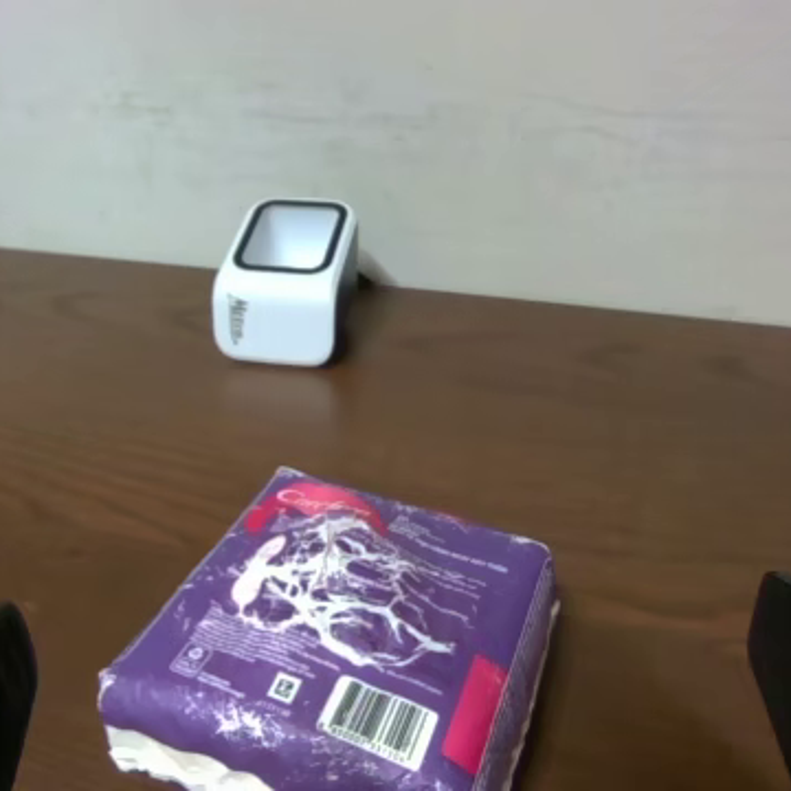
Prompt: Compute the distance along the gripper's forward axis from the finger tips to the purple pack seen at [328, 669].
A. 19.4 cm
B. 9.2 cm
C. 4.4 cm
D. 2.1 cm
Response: B

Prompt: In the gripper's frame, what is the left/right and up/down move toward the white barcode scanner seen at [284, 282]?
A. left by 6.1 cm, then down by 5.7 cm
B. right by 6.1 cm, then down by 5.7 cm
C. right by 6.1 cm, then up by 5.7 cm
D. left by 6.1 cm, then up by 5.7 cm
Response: A

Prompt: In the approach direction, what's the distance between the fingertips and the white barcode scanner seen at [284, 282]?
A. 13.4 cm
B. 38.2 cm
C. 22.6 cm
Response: B

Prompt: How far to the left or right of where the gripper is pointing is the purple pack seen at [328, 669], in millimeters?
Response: left by 14 mm

